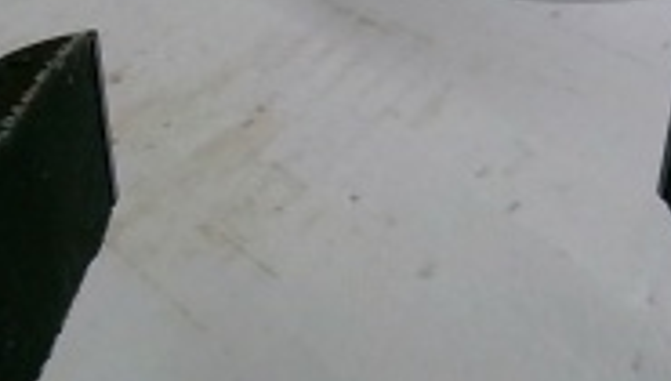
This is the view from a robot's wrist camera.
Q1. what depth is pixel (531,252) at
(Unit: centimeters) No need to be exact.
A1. Maybe 21 centimeters.

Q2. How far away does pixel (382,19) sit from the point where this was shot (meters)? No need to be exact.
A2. I'd estimate 0.28 meters.

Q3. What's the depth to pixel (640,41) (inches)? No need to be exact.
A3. Maybe 10 inches.

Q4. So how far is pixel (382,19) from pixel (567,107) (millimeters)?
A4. Looks like 73 millimeters.

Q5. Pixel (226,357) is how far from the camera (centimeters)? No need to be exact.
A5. Somewhere near 20 centimeters.

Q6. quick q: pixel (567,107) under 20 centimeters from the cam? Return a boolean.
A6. False

